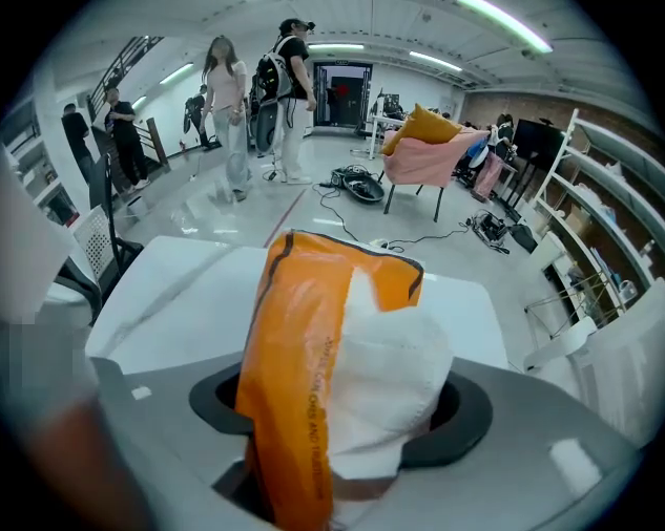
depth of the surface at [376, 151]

The surface at [376, 151] sits about 2787 mm away.

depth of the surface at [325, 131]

The surface at [325, 131] sits about 4450 mm away.

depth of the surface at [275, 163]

The surface at [275, 163] sits about 2139 mm away.

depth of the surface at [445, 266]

The surface at [445, 266] sits about 931 mm away.

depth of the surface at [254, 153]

The surface at [254, 153] sits about 2781 mm away.

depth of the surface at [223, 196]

The surface at [223, 196] sits about 1486 mm away.

